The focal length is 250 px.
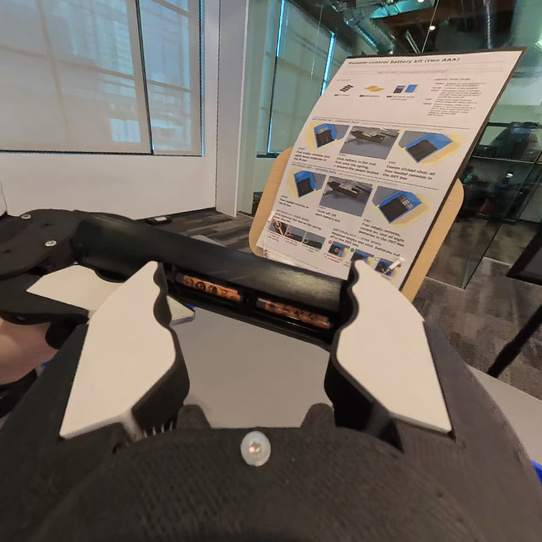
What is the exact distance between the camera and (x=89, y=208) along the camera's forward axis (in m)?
2.517

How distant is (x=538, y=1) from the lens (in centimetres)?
311.0

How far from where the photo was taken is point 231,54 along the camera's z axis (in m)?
2.898

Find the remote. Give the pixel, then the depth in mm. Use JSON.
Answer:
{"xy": [251, 260], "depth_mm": 137}

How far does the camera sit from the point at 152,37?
2498 millimetres

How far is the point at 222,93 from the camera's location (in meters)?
3.127

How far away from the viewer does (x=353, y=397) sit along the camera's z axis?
0.068 m

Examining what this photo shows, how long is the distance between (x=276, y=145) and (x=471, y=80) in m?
4.542

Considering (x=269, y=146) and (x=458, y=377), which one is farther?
(x=269, y=146)

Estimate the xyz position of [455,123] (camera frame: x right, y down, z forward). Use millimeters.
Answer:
(272, -219, 392)

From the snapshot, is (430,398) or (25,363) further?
(25,363)

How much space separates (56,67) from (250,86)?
2.021 meters

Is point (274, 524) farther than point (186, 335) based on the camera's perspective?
No

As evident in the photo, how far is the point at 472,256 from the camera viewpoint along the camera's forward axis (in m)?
3.253

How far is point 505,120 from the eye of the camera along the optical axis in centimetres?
423.4

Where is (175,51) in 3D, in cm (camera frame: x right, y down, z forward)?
(-104.8, -238.1, 271.4)

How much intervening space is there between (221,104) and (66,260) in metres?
3.713

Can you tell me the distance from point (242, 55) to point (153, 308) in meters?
3.671
